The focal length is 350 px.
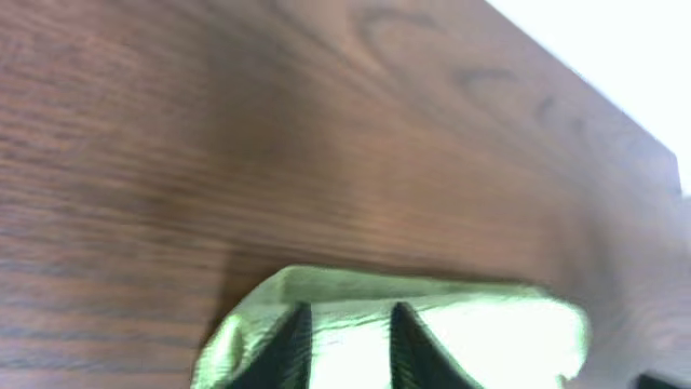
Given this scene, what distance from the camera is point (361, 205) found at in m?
0.222

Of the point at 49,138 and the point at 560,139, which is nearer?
the point at 49,138

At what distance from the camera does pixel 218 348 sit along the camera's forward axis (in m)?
0.156

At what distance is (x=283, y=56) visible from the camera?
20.2cm

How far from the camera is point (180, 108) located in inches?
6.52

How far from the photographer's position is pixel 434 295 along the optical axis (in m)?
0.238

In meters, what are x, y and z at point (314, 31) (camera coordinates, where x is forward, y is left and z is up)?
(0.217, 0.021, 0.102)

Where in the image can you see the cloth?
(486,335)

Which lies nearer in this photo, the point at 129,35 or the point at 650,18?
the point at 129,35

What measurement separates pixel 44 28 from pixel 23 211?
0.073 meters

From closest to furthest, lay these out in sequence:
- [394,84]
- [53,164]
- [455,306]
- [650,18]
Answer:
1. [53,164]
2. [455,306]
3. [394,84]
4. [650,18]

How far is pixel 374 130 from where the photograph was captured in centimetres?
23.5

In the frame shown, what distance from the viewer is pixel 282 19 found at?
0.670 feet

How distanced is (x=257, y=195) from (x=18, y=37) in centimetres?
11.2

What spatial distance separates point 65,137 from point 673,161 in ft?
3.073

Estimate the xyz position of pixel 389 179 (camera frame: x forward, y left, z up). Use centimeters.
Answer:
(23.8, -2.8, 1.1)

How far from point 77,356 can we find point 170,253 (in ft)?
0.161

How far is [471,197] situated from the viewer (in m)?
0.290
